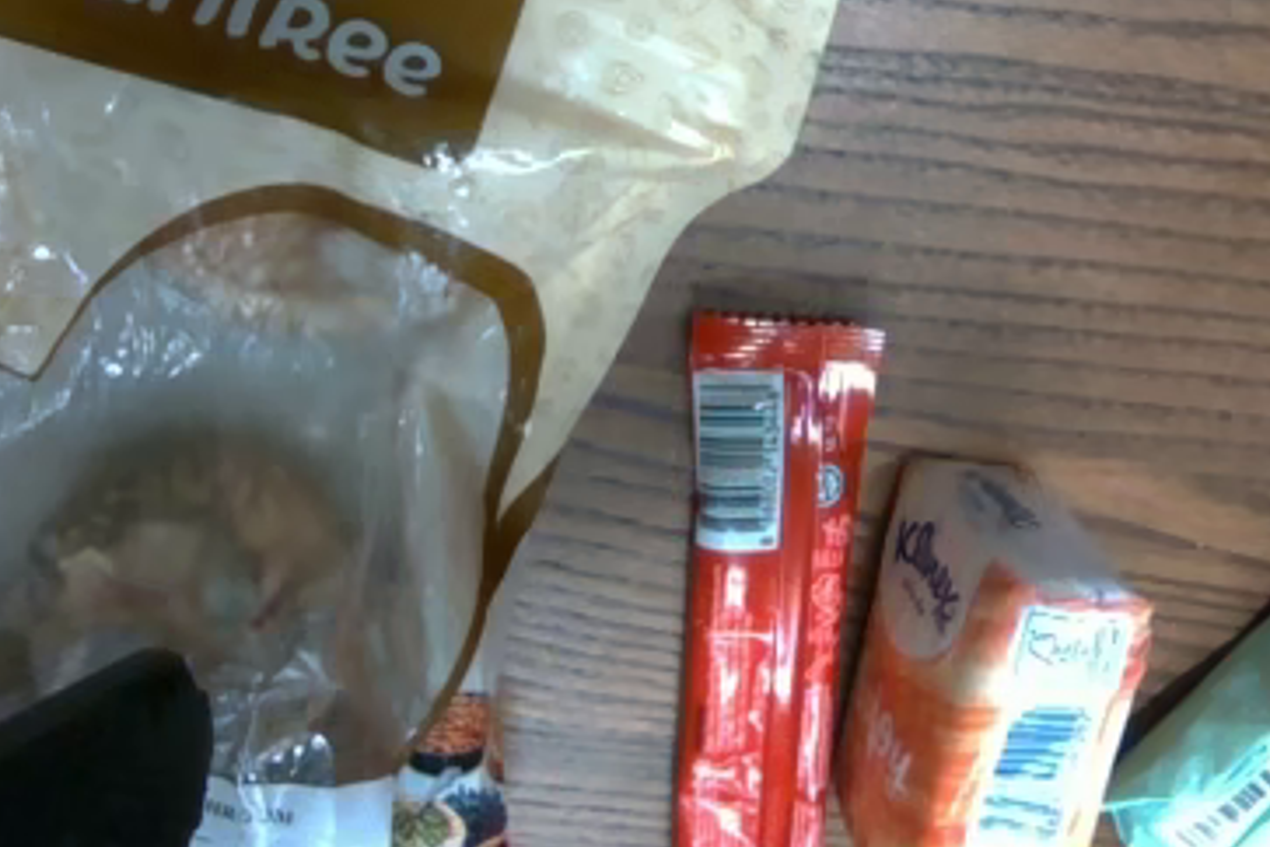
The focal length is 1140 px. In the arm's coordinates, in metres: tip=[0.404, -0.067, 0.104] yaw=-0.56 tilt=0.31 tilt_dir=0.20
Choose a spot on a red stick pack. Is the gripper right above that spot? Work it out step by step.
Red stick pack: at (778, 369)
Going straight down, the gripper lands at: (636, 358)
Gap right in the picture ≈ 0.023 m
Gap up in the picture ≈ -0.001 m
Picture right, in the arm's axes = (cos(yaw), sin(yaw)) = (cos(-0.56), sin(-0.56)) = (0.847, -0.531)
Picture up, in the arm's axes = (-sin(yaw), cos(yaw)) = (0.531, 0.847)
Move = gap right × picture right + gap up × picture up = 0.023 × (0.847, -0.531) + (-0.001) × (0.531, 0.847) = (0.019, -0.013) m
Goal = tip + move = (0.404, -0.067) + (0.019, -0.013) = (0.423, -0.080) m
Distance to move = √(0.019² + (-0.013)²) = 0.023 m
Lined up (within 0.02 m)? 0.023 ≥ 0.02, so no
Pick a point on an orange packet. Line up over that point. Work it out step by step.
Orange packet: at (1005, 645)
Going straight down, the gripper lands at: (636, 358)
Gap right in the picture ≈ 0.049 m
Gap up in the picture ≈ -0.033 m
Picture right, in the arm's axes = (cos(yaw), sin(yaw)) = (cos(-0.56), sin(-0.56)) = (0.847, -0.531)
Picture up, in the arm's axes = (-sin(yaw), cos(yaw)) = (0.531, 0.847)
Move = gap right × picture right + gap up × picture up = 0.049 × (0.847, -0.531) + (-0.033) × (0.531, 0.847) = (0.024, -0.054) m
Goal = tip + move = (0.404, -0.067) + (0.024, -0.054) = (0.428, -0.121) m
Distance to move = √(0.024² + (-0.054)²) = 0.059 m
Lined up before moving (within 0.02 m)? 0.059 ≥ 0.02, so no
